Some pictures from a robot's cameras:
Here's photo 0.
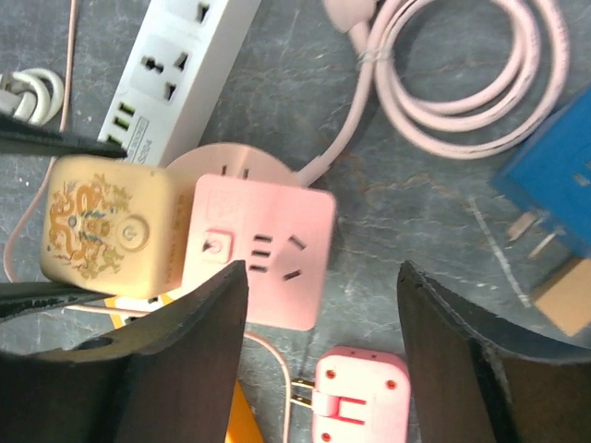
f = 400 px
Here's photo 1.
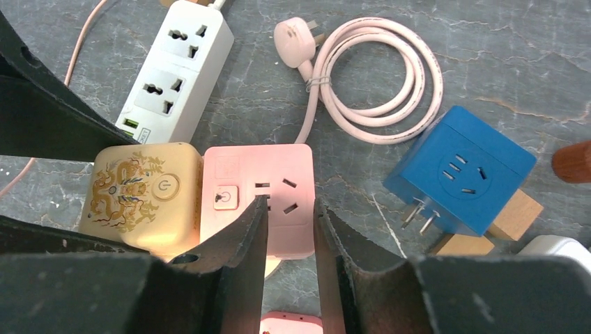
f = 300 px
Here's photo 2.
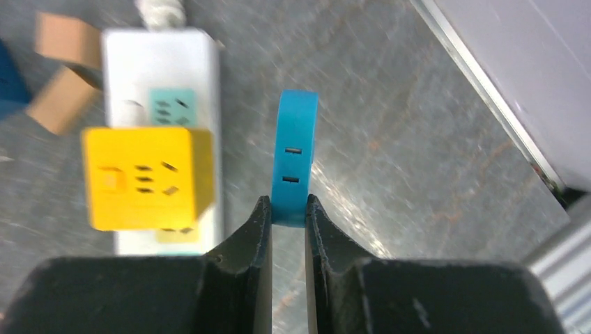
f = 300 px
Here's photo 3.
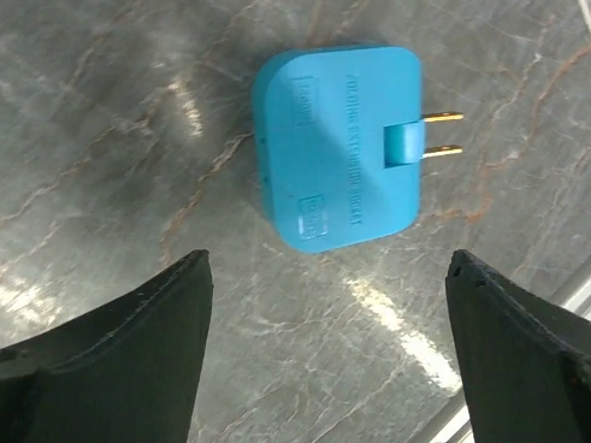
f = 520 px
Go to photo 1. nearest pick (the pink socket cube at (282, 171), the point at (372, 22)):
The pink socket cube at (282, 171)
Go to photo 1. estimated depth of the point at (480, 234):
17.3 centimeters
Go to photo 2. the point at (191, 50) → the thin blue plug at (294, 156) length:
14.7 centimeters
